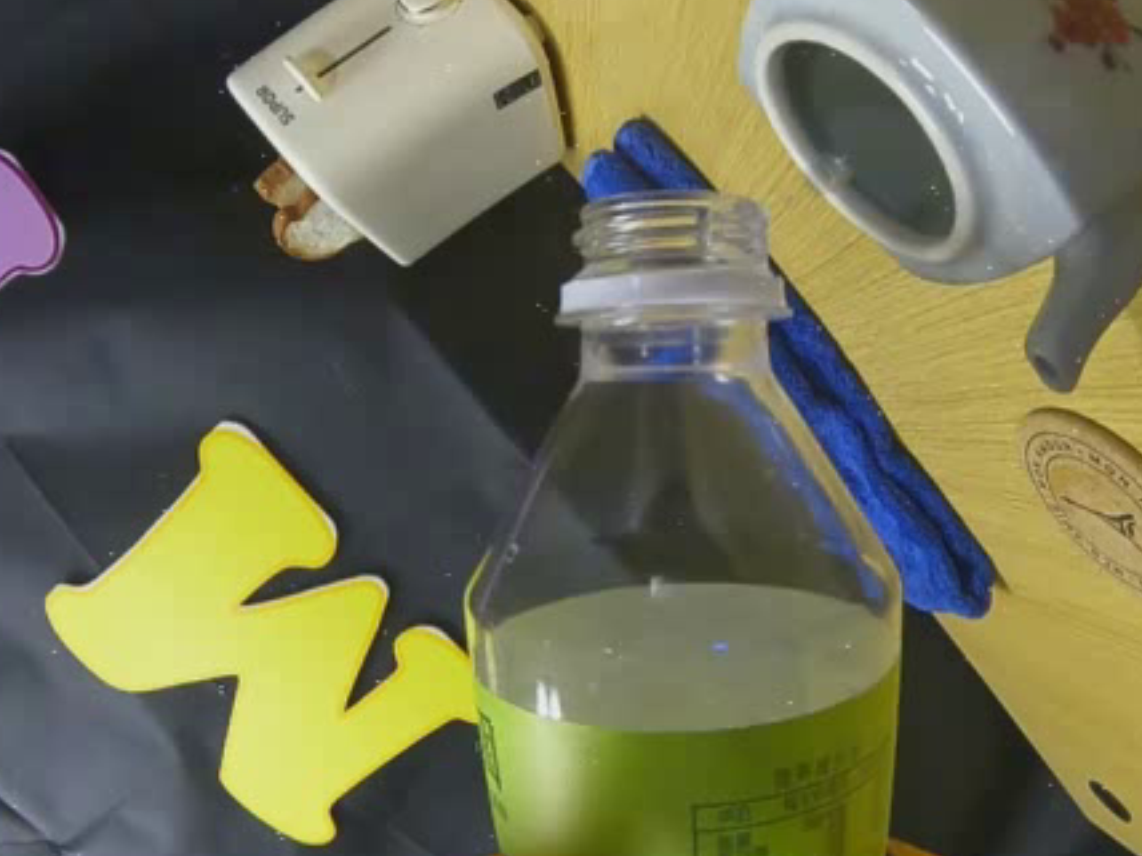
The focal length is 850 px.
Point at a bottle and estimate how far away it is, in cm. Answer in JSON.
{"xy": [679, 614], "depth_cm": 9.3}
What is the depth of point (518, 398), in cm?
57.7
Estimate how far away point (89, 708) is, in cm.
58.1
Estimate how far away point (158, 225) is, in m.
0.52
